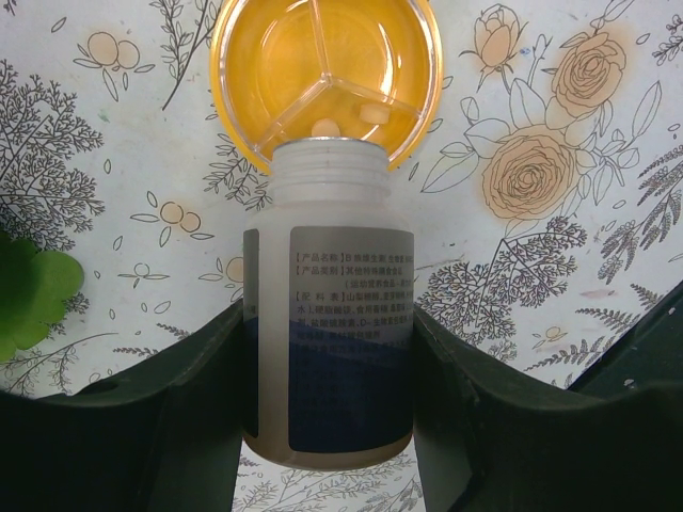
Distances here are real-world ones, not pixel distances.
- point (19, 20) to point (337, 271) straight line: 0.132 m.
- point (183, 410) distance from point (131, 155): 0.114 m.
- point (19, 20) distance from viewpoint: 0.132 m.
